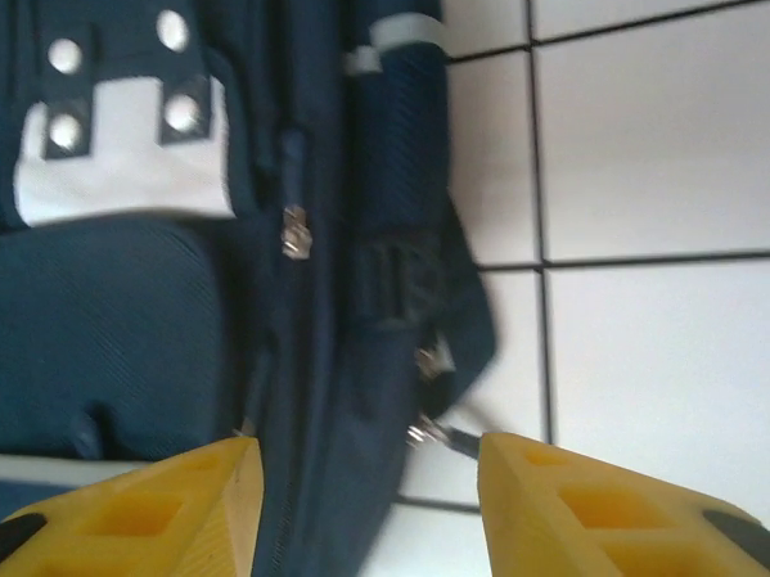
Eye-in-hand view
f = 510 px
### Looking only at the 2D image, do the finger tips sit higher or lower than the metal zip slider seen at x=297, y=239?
lower

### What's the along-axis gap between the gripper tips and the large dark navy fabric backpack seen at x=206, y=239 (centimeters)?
11.2 centimeters

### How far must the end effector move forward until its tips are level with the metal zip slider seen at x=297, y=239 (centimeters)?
10.5 centimeters

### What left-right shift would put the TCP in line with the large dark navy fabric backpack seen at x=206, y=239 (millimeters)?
61 millimeters left

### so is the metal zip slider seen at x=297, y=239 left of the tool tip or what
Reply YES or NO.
YES

